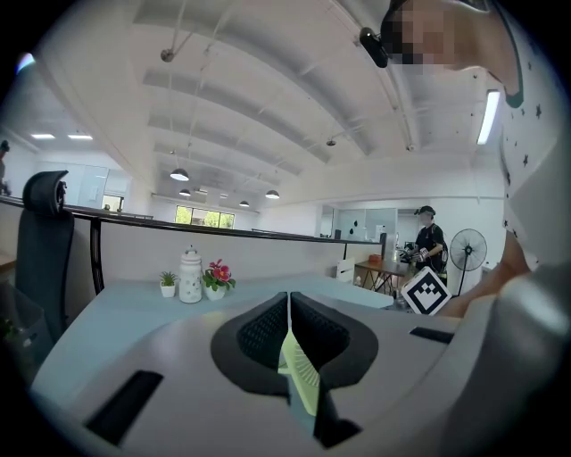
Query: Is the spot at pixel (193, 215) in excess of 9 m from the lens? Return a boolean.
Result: false
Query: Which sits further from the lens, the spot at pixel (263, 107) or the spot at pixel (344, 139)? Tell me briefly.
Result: That's the spot at pixel (344, 139).
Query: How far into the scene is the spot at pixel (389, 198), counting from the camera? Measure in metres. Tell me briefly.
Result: About 3.03 m.
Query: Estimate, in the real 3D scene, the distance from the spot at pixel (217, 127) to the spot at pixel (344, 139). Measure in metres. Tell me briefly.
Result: 3.43 m or so.
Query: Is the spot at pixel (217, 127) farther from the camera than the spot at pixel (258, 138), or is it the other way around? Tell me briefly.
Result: My answer is the spot at pixel (258, 138).
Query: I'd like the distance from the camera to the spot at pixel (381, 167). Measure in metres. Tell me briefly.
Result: Roughly 3.16 m.
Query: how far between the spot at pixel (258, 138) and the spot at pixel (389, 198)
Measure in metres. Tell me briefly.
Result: Roughly 4.01 m.
